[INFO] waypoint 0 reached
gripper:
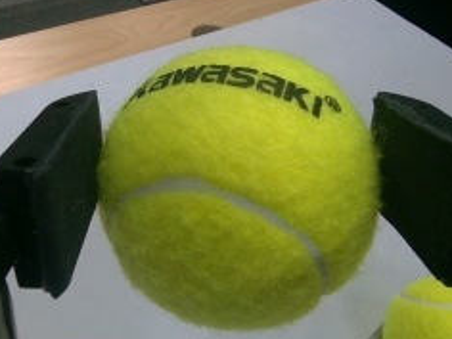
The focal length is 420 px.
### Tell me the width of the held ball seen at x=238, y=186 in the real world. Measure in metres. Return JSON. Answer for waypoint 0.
{"value_m": 0.054}

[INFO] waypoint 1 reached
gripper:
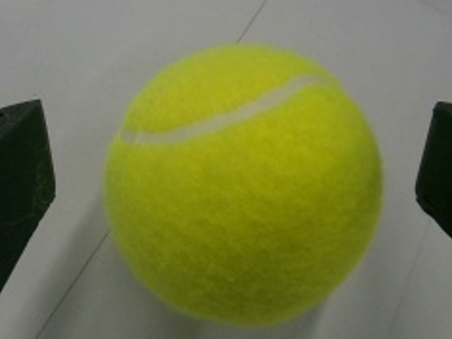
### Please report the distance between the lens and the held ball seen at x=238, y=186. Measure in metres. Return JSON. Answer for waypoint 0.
{"value_m": 0.066}

